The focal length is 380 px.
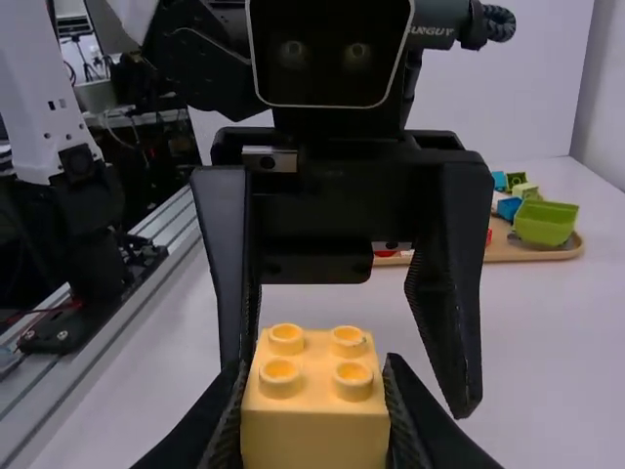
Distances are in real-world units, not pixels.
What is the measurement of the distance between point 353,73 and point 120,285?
0.430 meters

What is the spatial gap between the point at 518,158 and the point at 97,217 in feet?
2.517

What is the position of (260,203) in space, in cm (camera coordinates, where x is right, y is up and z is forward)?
(-2.1, 1.4, 15.3)

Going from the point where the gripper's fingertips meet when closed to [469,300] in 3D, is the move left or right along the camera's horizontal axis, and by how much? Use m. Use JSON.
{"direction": "right", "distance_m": 0.047}

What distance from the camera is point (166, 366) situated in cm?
39.5

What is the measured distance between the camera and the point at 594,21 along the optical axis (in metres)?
0.658

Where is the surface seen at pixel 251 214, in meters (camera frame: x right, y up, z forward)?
(-0.021, 0.008, 0.128)

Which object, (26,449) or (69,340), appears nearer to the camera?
(26,449)

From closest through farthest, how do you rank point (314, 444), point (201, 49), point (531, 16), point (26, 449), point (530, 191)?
point (314, 444) < point (201, 49) < point (26, 449) < point (530, 191) < point (531, 16)

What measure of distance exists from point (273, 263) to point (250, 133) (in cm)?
5.6

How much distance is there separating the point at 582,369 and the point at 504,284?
0.422ft

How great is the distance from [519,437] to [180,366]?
0.310 meters

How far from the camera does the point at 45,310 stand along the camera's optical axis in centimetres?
42.9

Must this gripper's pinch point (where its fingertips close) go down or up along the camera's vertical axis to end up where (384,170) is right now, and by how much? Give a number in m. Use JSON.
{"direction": "up", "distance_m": 0.060}

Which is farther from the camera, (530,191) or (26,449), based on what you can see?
(530,191)

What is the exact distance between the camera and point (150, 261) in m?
0.508

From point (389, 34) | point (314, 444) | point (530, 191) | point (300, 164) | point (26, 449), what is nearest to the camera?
point (314, 444)

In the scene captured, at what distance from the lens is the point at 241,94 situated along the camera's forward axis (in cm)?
21.7

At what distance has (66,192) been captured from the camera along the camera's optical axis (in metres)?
0.366

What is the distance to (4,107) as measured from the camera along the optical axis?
1.090ft

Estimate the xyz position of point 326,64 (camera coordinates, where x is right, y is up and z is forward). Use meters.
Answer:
(0.004, 0.051, 0.113)

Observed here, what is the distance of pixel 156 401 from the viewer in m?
0.356

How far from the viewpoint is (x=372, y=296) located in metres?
0.452

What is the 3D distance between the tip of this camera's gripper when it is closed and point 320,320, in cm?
33.5

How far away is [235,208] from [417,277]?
8.2cm

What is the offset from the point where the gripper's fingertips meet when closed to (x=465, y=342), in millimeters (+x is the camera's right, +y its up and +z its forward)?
(44, 4, 18)

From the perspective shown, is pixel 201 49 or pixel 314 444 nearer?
pixel 314 444
